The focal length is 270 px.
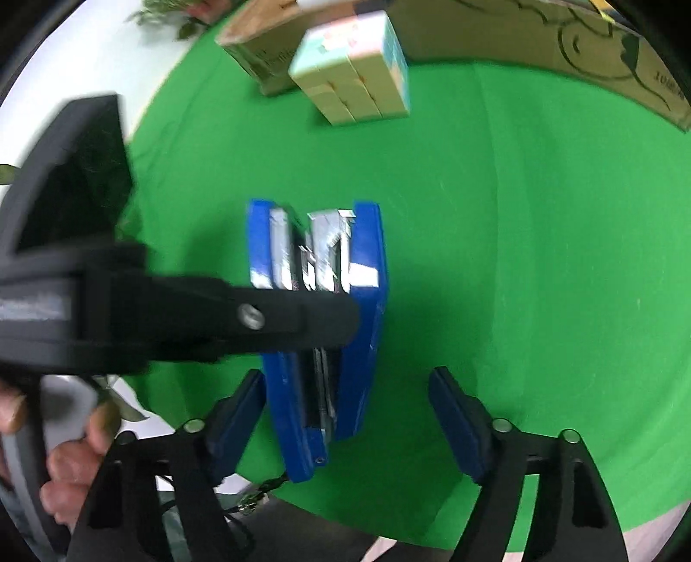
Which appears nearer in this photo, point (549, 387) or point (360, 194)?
point (549, 387)

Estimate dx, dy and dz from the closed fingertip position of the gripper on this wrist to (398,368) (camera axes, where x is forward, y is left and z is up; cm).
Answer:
(0.7, -2.3, 0.0)

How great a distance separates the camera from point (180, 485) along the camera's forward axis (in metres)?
0.046

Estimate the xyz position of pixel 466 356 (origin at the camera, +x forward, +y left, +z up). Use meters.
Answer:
(0.124, -0.057, -0.029)

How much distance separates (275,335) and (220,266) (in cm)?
14.8

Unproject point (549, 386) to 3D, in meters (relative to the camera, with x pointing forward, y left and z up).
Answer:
(0.107, -0.103, -0.046)

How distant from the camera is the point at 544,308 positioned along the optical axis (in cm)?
11.1

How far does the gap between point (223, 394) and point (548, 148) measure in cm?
28.1

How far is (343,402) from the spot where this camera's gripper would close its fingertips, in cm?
1.6

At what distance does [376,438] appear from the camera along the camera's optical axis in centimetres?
13.7

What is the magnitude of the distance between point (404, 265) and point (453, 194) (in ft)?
0.159

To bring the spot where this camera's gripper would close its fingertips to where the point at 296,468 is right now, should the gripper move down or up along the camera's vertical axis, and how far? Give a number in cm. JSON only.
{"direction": "down", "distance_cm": 5.2}

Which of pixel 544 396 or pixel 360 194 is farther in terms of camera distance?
pixel 360 194

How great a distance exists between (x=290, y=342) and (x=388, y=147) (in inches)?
5.23

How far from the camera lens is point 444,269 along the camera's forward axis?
13.0cm

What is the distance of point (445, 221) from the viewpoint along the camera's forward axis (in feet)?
0.430

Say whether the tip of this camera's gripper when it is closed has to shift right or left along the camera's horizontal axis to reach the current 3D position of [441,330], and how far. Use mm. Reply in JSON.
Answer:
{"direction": "right", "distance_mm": 44}

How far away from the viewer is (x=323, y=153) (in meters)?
0.160

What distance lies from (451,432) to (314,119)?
0.214 m

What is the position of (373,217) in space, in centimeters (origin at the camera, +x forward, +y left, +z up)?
(11.8, -0.9, 3.7)

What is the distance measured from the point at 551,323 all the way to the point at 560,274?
0.087 feet

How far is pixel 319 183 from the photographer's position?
0.159 meters

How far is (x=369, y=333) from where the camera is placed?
11.5 cm

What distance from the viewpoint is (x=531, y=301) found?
0.114m
